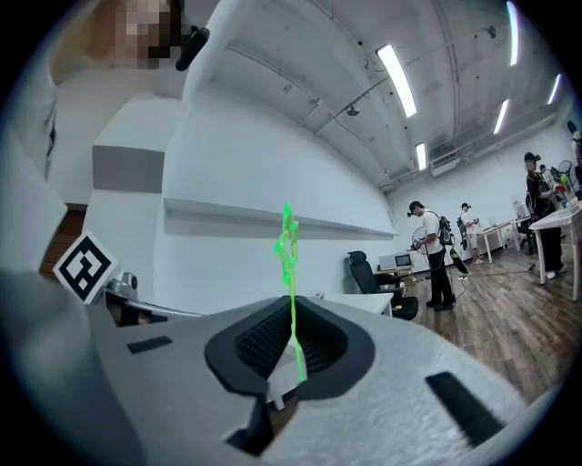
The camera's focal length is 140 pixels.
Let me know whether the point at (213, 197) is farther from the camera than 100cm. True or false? False
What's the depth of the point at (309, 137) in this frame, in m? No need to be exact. Around 1.94m
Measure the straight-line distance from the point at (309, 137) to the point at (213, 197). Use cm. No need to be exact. Around 190cm
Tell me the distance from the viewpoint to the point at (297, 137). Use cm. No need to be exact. Around 168cm
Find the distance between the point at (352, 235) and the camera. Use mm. Around 2049mm
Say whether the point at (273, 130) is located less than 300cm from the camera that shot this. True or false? True
